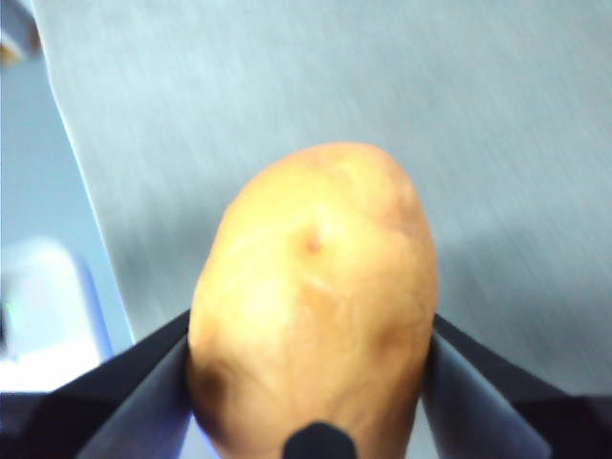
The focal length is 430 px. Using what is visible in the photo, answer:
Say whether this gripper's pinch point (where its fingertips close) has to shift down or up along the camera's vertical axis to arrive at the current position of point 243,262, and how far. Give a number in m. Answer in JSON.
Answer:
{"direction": "up", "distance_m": 0.019}

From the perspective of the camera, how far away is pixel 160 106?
34.6cm

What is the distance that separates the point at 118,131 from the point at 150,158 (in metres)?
0.04

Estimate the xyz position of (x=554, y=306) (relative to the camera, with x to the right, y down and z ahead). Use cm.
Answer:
(15.7, 5.1, 28.3)

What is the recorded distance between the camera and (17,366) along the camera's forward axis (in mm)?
294

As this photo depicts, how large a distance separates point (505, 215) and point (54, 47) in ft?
1.28

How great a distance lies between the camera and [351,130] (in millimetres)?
326

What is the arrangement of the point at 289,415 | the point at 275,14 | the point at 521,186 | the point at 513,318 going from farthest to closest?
the point at 275,14
the point at 521,186
the point at 513,318
the point at 289,415

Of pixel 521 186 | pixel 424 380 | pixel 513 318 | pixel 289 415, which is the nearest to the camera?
pixel 289 415

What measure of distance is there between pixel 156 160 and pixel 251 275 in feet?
0.91

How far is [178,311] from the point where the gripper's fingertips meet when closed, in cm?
19.6

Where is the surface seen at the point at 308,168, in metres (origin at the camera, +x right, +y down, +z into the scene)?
(-0.001, -0.014, 0.099)

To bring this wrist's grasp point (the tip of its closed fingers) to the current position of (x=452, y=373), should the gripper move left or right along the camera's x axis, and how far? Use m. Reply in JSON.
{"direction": "right", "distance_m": 0.032}

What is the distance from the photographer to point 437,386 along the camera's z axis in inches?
4.22

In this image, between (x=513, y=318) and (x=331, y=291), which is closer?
(x=331, y=291)

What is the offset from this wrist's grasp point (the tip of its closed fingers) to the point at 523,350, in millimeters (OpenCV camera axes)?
(135, 53, 145)

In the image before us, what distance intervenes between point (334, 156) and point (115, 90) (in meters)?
0.32

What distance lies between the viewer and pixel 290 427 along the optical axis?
0.08 m

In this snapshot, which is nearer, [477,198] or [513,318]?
[513,318]

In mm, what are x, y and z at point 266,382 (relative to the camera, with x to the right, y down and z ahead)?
(-9, 28, 78)

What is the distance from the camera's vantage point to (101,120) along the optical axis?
347 mm

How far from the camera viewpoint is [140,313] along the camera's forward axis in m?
0.30

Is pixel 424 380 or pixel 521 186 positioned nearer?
pixel 424 380

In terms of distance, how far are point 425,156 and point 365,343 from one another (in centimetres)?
25.6

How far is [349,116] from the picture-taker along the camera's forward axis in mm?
329

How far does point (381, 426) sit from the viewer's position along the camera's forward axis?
0.274 feet

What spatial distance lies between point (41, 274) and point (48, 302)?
2.1 centimetres
